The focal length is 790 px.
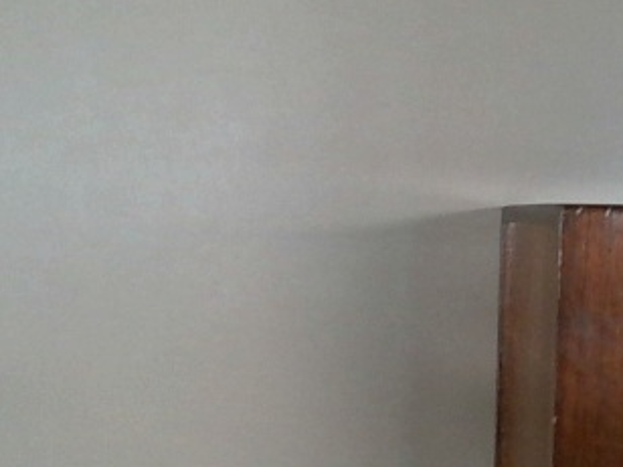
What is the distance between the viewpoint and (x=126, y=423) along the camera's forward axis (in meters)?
0.64

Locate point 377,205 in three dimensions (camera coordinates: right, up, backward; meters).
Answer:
(0.052, 0.022, -0.616)

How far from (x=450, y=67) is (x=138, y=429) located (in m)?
0.38

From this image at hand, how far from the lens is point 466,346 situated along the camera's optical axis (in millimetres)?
611

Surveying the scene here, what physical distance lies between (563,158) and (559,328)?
237 millimetres

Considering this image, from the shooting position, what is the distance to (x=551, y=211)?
420 millimetres

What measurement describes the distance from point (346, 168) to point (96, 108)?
0.673 feet

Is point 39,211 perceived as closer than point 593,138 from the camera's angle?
No

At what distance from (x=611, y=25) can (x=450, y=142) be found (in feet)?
0.51

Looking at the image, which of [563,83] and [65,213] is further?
[65,213]

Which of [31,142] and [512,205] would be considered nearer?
[512,205]

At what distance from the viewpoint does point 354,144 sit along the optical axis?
617 millimetres

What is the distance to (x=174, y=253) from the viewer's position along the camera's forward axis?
0.63 metres

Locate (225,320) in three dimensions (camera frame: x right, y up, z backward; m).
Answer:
(-0.068, -0.070, -0.630)

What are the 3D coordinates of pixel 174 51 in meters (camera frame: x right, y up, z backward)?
(-0.107, 0.143, -0.628)

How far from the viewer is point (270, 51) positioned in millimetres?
621

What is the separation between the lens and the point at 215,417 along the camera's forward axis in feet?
2.07

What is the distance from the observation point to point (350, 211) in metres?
0.62

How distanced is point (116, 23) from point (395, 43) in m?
0.22

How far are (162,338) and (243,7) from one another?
27.0 centimetres

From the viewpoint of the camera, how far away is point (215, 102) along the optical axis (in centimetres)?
62.7
